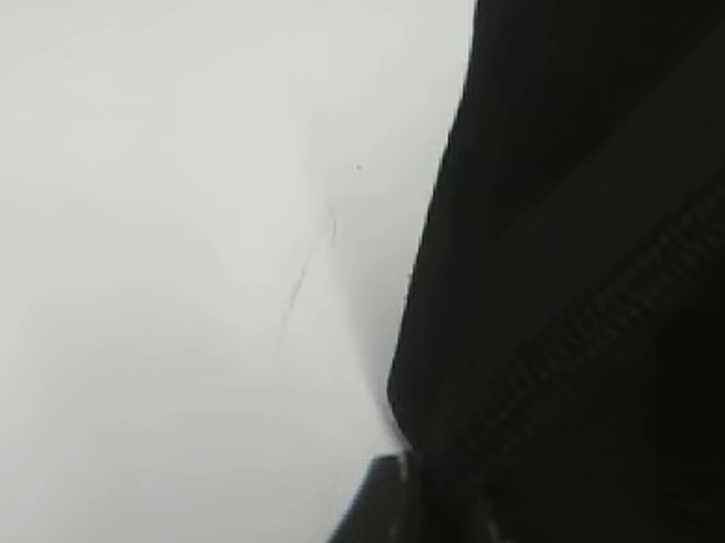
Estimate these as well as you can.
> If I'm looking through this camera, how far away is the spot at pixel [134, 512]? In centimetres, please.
Estimated at 25.9 centimetres.
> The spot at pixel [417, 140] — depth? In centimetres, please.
34.1 centimetres from the camera.
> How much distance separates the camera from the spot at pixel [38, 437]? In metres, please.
Looks like 0.274 metres.
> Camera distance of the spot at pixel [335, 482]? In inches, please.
Maybe 10.4 inches.
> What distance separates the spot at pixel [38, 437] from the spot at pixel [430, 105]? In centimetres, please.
About 18.2 centimetres, straight-line.
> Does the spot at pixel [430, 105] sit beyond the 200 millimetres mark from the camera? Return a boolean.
True
